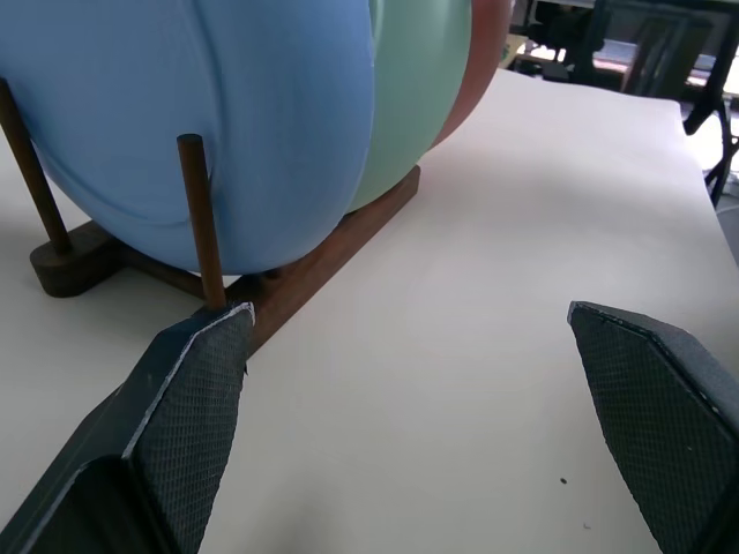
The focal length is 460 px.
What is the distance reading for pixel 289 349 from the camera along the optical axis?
0.217 meters

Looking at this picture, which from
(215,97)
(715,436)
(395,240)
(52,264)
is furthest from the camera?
(395,240)

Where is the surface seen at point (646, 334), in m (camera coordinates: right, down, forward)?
(0.046, 0.009, 0.075)

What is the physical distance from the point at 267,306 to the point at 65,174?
10.3 cm

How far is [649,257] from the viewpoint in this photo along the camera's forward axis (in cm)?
31.0

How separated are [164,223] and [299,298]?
81 millimetres

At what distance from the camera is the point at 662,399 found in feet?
0.230

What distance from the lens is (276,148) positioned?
137mm

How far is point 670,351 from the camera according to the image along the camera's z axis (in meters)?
0.071

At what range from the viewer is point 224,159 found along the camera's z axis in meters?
0.144

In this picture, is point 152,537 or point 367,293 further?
point 367,293

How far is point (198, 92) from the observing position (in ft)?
0.434

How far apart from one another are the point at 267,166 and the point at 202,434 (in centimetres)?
9.1

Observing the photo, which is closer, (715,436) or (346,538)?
(715,436)

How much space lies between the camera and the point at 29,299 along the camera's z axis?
8.91 inches

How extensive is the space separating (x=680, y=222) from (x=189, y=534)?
40.9cm

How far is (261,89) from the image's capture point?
0.413ft

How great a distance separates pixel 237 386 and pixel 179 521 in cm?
3.0

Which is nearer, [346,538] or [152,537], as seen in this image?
[152,537]

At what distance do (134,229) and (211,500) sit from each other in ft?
0.509

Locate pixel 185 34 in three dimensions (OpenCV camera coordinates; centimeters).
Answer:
(-4.9, -6.6, 12.1)

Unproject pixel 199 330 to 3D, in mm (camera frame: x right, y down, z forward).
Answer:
(-28, 9, 76)

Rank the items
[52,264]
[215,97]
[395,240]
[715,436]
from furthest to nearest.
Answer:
[395,240]
[52,264]
[215,97]
[715,436]
